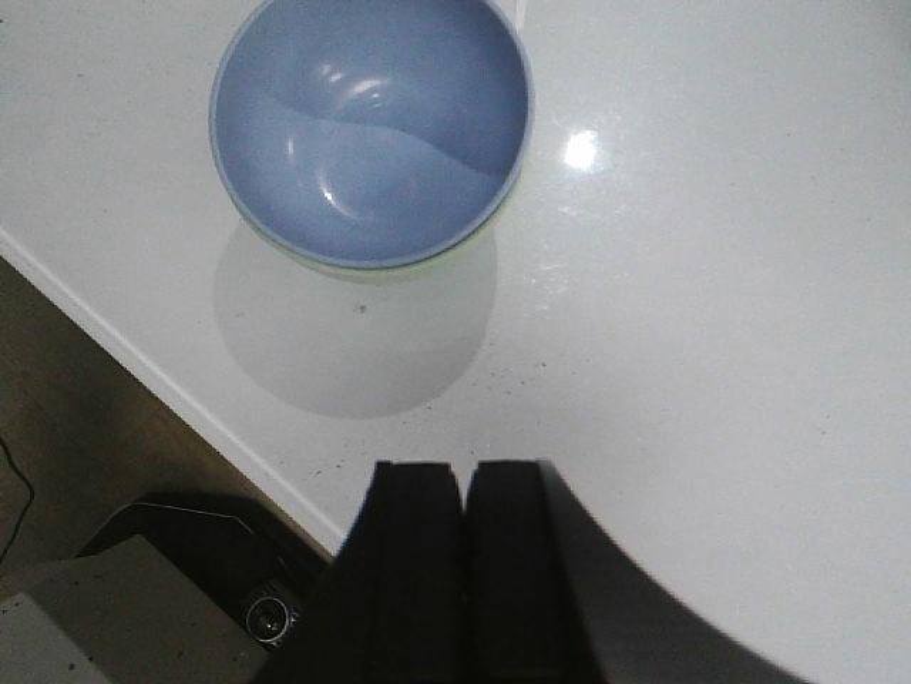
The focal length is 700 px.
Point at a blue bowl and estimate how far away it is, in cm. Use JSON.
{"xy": [372, 120], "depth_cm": 35.3}
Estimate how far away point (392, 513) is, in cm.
9.6
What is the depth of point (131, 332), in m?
0.340
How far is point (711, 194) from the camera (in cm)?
35.7
